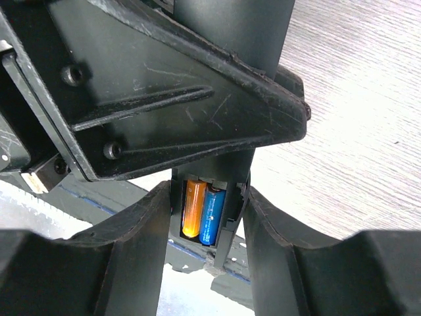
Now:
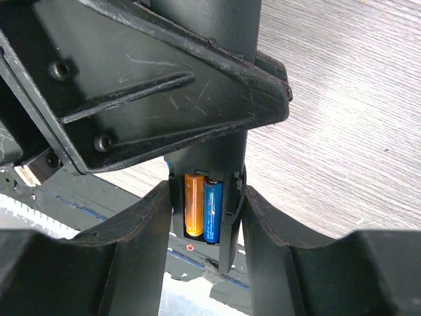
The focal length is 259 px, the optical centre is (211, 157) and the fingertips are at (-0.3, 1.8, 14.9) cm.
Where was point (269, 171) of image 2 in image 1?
[272, 163]
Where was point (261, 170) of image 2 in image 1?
[264, 161]
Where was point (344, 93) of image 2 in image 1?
[353, 81]
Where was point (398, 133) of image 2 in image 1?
[411, 125]
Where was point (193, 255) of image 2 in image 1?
[194, 247]
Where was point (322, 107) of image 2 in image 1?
[329, 96]
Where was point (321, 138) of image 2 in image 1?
[327, 129]
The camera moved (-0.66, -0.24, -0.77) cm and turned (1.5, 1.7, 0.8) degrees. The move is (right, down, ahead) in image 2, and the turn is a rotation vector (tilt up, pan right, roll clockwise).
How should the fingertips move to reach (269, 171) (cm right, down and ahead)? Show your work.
In image 1: (272, 163)
Lens distortion: small
Without the rotation = (272, 163) rotated by (-1.5, -1.7, -0.8) degrees = (264, 169)
Shift in x = 264 - 269 = -5 px, too small to triangulate
Estimated depth: about 27.2 cm
Right of the camera = (x - centre x) * depth / focal length = (269 - 211) * 27.2 / 259 = 6.1 cm
Down from the camera = (y - centre y) * depth / focal length = (171 - 157) * 27.2 / 259 = 1.5 cm
From the fingertips = (right, down, depth) - fingertips = (6.1, 1.5, 27.2) - (-0.3, 1.8, 14.9) = (6.4, -0.3, 12.3) cm
If I closed now, would that point be between the fingertips? no
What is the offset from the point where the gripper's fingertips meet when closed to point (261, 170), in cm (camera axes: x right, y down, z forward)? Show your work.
In image 1: (264, 161)
Lens distortion: small
Without the rotation = (264, 161) rotated by (-1.5, -1.7, -0.8) degrees = (256, 167)
Shift in x = 256 - 261 = -5 px, too small to triangulate
Estimated depth: about 27.3 cm
Right of the camera = (x - centre x) * depth / focal length = (261 - 211) * 27.3 / 259 = 5.3 cm
Down from the camera = (y - centre y) * depth / focal length = (170 - 157) * 27.3 / 259 = 1.4 cm
From the fingertips = (right, down, depth) - fingertips = (5.3, 1.4, 27.3) - (-0.3, 1.8, 14.9) = (5.6, -0.4, 12.4) cm
If I closed now, would that point be between the fingertips? no
